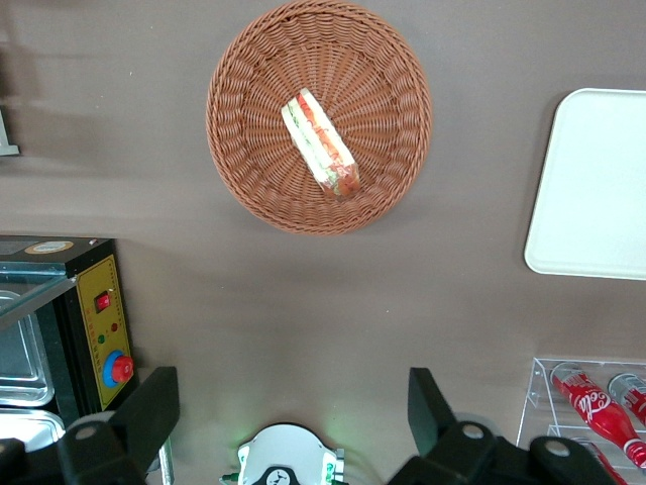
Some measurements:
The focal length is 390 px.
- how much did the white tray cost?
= i can't tell the tray's price from a photo.
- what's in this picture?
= a grey surface seen from above with a wrapped sandwich in a round wicker basket, a white tray, a black and yellow machine with a red button, and some red bottles in a clear rack, with dark gripper parts along the bottom edge.
- Compared with the yellow panel at pixel <99, 329>, is the point at <533, 437> farther from the camera?
= yes
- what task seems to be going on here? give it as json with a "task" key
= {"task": "probably moving food between a basket and a tray"}
